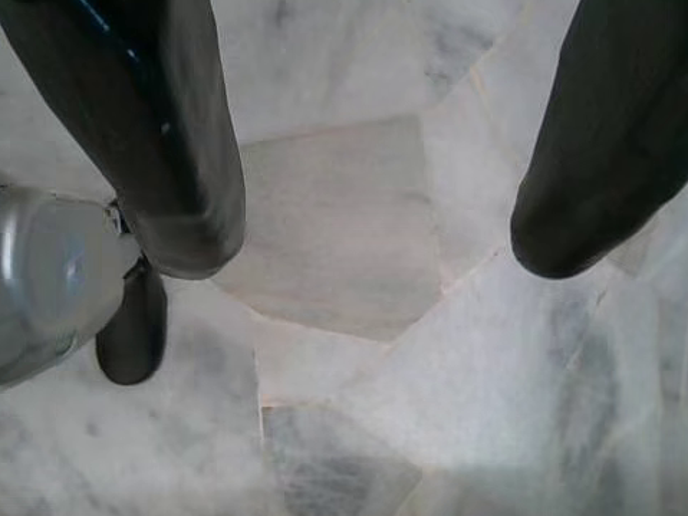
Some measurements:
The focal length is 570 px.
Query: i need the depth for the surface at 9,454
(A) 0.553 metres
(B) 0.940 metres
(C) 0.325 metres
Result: A
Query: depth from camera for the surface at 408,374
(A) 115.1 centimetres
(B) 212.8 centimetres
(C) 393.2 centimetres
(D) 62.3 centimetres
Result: D
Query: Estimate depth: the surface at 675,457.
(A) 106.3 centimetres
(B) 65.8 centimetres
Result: B
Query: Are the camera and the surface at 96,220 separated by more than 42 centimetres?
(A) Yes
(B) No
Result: B
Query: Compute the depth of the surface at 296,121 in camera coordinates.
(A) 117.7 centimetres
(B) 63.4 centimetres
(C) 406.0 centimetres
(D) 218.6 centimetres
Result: B
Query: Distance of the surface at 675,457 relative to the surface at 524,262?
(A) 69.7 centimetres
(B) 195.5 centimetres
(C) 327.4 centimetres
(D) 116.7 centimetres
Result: A
